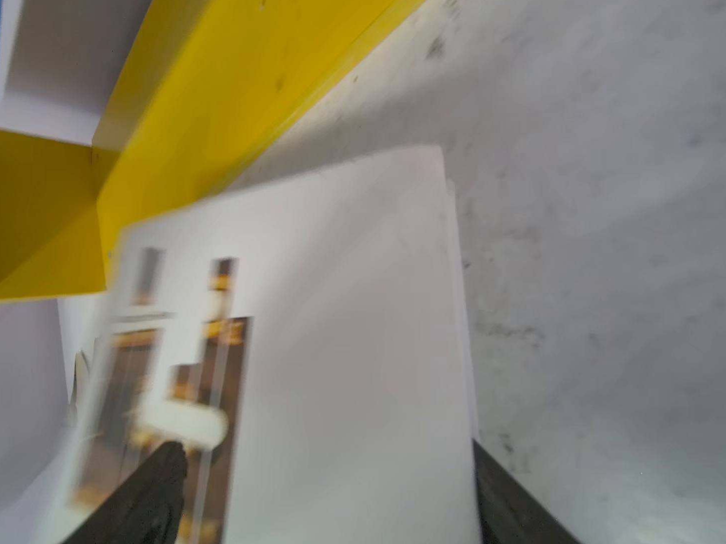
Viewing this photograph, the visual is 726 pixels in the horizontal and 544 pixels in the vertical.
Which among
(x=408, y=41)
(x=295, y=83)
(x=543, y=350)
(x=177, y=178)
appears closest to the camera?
(x=543, y=350)

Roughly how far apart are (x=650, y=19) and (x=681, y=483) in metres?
0.127

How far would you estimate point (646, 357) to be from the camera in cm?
11.6

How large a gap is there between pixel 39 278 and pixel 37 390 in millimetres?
460

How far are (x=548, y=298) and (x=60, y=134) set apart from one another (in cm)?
62.9

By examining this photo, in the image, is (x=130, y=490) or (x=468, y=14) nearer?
(x=130, y=490)

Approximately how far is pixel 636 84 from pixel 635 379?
84 millimetres

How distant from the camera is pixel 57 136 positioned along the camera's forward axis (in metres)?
0.433

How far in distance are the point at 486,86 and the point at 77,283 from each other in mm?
469

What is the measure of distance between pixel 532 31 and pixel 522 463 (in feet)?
0.483

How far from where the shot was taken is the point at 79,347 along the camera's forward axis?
0.537 metres

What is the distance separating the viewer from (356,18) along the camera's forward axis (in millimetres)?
157

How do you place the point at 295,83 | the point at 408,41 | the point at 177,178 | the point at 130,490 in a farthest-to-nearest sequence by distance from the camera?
1. the point at 177,178
2. the point at 295,83
3. the point at 408,41
4. the point at 130,490

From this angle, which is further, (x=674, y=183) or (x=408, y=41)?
(x=408, y=41)

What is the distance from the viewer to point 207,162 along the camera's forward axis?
242 mm

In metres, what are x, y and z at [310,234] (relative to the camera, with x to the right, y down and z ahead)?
(-0.020, -0.013, 0.124)

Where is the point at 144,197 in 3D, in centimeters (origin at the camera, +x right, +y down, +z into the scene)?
(-22.5, -7.2, 31.4)

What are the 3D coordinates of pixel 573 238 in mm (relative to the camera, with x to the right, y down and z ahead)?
(69, -11, 125)

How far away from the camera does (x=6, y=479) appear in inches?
21.29

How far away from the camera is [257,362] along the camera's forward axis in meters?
0.119

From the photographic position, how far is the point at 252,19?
20.3cm

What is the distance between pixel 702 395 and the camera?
0.362ft

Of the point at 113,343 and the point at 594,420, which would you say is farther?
the point at 113,343
